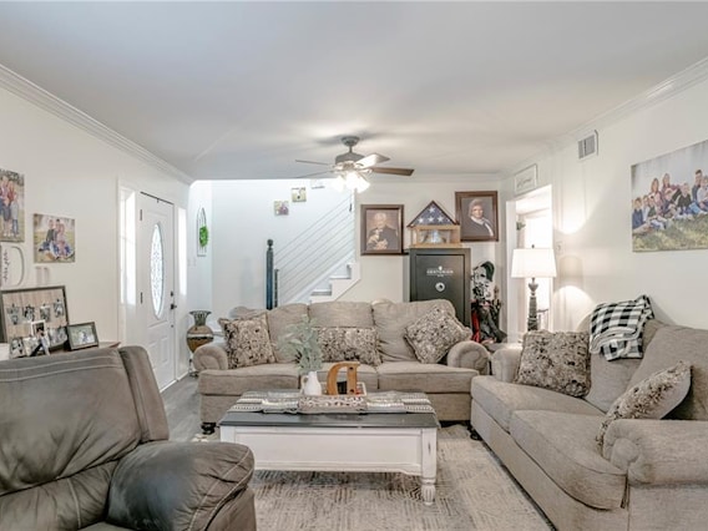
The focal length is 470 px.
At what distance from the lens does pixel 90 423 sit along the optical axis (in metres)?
1.69

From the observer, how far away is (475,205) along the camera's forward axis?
6224 mm

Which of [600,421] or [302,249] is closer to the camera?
[600,421]

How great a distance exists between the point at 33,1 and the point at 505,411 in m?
3.33

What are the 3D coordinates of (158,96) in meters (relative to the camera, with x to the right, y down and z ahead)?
(-1.34, -1.16, 3.19)

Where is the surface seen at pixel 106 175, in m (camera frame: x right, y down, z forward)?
(-2.15, -0.79, 4.03)

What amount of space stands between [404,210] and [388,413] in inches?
146

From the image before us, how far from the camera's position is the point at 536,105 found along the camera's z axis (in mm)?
3514

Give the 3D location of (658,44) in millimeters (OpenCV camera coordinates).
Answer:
(1625, -1182, 2586)

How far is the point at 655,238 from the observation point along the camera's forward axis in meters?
3.24

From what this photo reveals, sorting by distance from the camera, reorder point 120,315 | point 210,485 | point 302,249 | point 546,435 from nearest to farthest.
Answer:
point 210,485
point 546,435
point 120,315
point 302,249

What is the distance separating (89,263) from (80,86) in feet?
4.68

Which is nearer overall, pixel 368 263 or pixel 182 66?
pixel 182 66

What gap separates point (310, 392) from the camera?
123 inches

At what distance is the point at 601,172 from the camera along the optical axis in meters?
3.90

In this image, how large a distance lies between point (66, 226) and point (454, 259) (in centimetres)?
404

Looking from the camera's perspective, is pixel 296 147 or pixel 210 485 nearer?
pixel 210 485

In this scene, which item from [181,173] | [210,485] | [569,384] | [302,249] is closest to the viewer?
[210,485]

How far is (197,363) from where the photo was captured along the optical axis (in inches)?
157

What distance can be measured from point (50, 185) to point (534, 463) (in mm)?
3575

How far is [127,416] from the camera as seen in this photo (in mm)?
1805

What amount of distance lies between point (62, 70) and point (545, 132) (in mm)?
3727

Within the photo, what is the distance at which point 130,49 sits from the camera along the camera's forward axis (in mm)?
2471
